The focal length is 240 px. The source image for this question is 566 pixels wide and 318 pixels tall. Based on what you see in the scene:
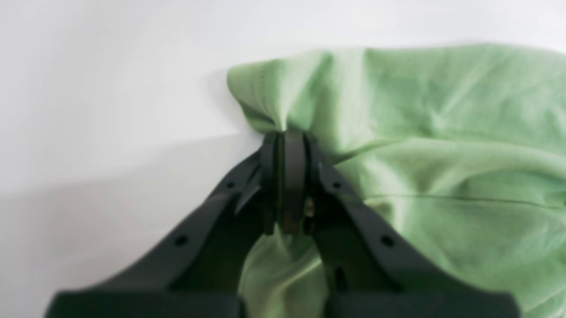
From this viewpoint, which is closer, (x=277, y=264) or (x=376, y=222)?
(x=376, y=222)

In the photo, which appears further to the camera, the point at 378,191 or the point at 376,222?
the point at 378,191

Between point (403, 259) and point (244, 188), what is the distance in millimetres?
53

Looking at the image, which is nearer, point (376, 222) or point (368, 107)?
point (376, 222)

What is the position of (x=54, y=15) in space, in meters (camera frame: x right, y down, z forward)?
(-0.106, -0.067, 0.107)

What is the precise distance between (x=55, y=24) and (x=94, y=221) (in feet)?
0.312

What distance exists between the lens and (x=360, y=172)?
110 mm

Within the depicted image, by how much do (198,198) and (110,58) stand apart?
0.076 meters

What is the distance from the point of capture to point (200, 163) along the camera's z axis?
0.386 ft

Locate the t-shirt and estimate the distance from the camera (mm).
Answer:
(442, 145), 113 mm

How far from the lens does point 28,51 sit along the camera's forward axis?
4.29 inches

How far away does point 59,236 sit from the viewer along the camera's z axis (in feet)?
0.404

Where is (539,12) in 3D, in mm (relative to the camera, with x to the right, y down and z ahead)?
(116, -69, 108)

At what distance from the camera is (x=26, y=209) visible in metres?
0.121

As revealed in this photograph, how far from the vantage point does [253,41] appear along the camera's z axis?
109 mm

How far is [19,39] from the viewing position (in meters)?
0.108

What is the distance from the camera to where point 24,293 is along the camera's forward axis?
12.9 centimetres

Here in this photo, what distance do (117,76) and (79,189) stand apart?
6.0cm
